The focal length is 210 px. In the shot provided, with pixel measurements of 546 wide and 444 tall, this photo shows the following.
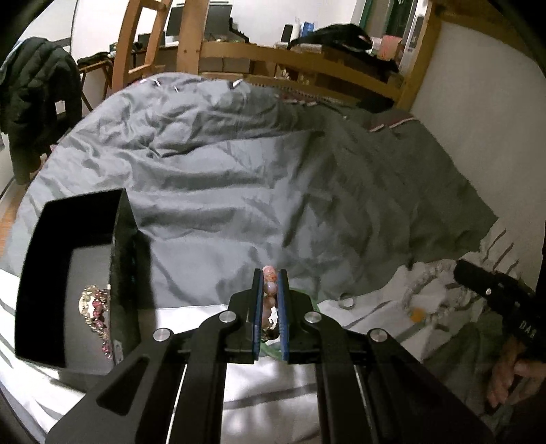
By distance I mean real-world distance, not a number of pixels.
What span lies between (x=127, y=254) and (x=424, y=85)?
1.358m

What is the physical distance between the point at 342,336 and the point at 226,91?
1.285 ft

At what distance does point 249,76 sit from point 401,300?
2.982 ft

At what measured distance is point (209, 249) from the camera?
21.5 centimetres

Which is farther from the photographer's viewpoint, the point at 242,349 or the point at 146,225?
the point at 146,225

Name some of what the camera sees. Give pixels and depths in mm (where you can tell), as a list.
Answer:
- bed (239, 191): 258 mm
- pink bead bracelet (269, 285)

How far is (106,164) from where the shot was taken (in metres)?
0.244

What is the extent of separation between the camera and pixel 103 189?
0.740ft

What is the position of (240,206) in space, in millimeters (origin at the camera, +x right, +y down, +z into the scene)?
(-33, -22, 225)

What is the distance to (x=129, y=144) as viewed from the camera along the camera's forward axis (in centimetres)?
28.4

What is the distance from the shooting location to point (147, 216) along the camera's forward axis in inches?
8.52

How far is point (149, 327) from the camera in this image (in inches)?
6.08

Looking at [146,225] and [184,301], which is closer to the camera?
[184,301]

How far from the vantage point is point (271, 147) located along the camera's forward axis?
0.328 metres

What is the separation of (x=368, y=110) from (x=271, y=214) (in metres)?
0.707

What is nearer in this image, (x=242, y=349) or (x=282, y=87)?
(x=242, y=349)

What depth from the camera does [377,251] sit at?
0.870 ft

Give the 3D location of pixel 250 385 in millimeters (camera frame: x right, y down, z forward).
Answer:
(-17, 133, 140)
